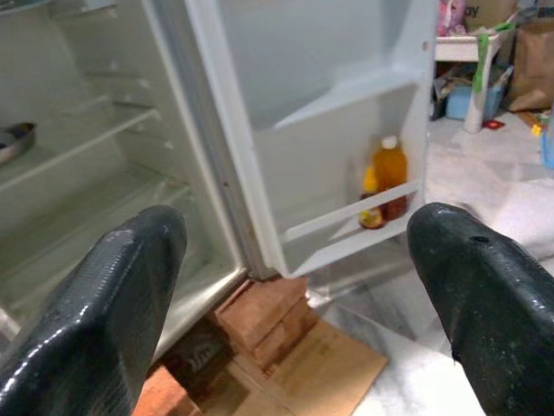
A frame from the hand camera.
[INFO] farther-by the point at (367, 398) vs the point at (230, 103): 28 centimetres
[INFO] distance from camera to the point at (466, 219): 9 centimetres
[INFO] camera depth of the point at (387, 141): 77 centimetres
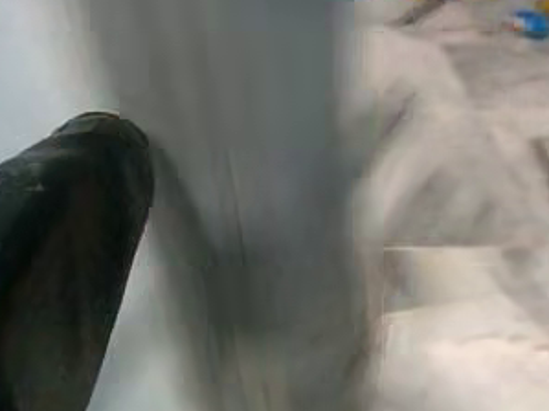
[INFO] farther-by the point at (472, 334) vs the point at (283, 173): 86 centimetres
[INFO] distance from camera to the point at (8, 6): 10 centimetres
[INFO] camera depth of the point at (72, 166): 8 centimetres
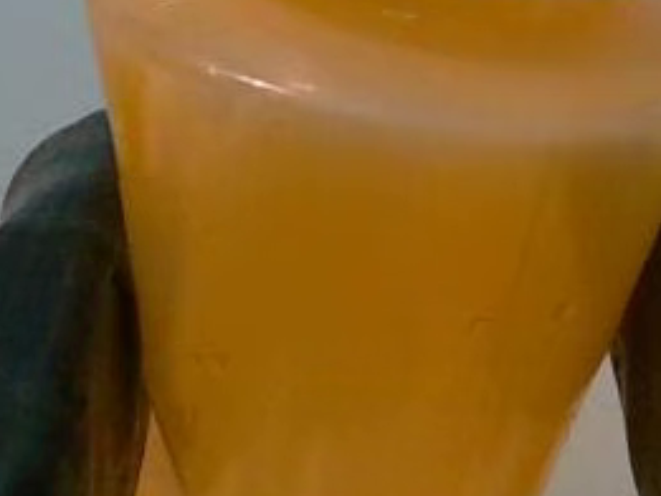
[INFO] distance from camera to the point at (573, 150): 6 centimetres
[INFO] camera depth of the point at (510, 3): 6 centimetres
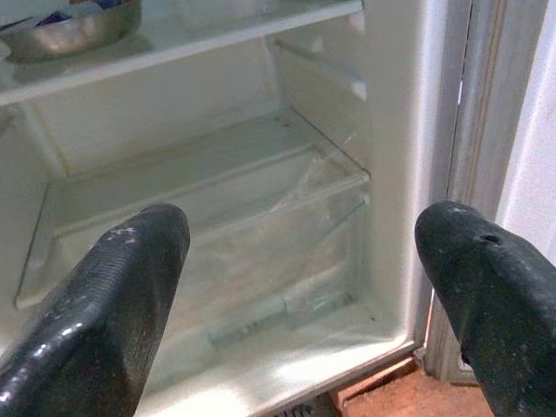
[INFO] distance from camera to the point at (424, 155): 32 centimetres
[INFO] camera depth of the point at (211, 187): 50 centimetres
